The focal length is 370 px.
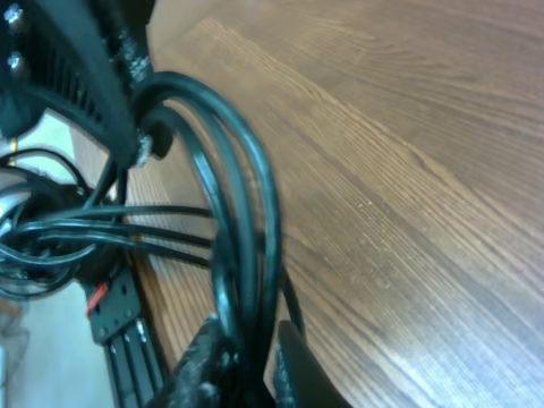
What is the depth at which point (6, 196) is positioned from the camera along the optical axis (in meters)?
0.30

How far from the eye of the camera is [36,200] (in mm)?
326

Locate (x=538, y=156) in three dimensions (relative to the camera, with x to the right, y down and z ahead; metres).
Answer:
(0.261, -0.046, 0.366)

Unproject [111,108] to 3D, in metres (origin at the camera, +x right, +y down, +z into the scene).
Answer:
(-0.054, -0.032, 0.121)

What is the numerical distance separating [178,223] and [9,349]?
149.4 cm

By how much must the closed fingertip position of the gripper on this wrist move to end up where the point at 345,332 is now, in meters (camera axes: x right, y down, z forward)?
(0.070, 0.084, 0.246)

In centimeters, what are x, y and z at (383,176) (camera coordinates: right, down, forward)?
(12.6, -3.2, 42.1)

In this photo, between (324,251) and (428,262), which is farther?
(324,251)

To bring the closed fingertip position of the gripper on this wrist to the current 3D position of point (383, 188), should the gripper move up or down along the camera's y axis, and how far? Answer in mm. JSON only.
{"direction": "up", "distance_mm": 51}

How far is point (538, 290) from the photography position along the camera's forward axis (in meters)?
0.30

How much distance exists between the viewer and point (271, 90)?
1.970ft

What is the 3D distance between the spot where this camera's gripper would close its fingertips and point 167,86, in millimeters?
88

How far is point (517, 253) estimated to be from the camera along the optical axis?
324 mm

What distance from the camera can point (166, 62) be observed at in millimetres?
815

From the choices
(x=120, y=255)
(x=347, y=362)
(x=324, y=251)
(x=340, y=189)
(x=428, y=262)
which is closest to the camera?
(x=347, y=362)

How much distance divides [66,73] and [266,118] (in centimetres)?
44.6

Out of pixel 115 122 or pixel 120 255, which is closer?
pixel 115 122

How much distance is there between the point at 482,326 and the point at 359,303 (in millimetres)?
100

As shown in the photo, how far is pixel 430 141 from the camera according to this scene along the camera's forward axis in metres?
0.42

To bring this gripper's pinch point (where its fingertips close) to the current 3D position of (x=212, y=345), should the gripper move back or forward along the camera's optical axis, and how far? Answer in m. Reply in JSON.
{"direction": "back", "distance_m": 0.019}

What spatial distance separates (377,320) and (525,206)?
0.564ft

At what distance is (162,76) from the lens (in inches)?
4.94

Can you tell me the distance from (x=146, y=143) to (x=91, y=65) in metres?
0.03

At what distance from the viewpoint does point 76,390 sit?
1248 mm

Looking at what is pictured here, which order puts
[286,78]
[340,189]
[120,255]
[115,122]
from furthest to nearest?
[286,78], [120,255], [340,189], [115,122]

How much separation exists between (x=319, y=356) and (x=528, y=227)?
220 mm

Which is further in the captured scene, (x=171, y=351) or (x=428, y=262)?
(x=171, y=351)
